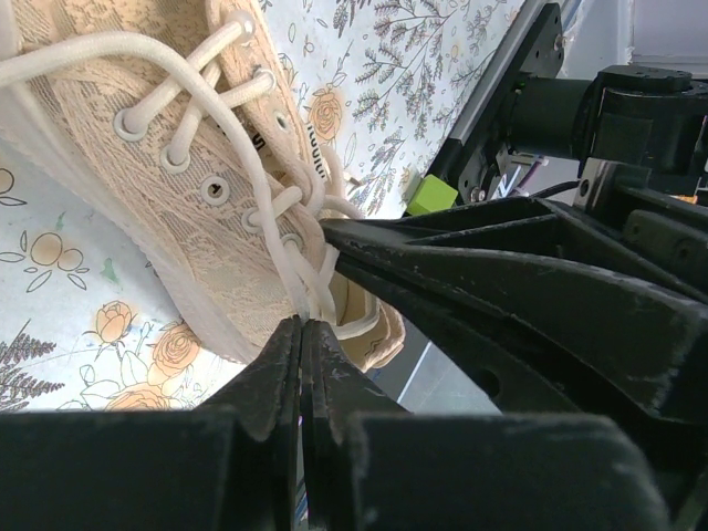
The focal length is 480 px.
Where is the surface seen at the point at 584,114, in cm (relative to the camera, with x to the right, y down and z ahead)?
(17.4, -11.5, 37.5)

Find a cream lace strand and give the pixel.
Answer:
[257, 189]

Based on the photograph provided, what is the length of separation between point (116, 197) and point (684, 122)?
34.8 centimetres

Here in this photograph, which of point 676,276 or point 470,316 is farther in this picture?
point 470,316

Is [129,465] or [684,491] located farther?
[684,491]

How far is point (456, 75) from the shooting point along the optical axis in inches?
14.14

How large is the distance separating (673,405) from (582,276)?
3.0 cm

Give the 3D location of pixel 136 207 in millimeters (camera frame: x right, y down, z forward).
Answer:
(-66, -18, 140)

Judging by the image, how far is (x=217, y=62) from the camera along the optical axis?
0.143 meters

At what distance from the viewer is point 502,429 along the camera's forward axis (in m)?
0.033

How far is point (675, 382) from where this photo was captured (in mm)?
89

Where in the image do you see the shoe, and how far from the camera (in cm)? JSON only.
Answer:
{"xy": [177, 177], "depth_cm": 14.0}

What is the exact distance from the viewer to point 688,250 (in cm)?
10.7

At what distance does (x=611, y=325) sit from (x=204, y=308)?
140 mm

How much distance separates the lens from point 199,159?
14.2 cm

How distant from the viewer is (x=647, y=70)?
36.3 centimetres

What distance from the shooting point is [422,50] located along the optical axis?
31.8 cm
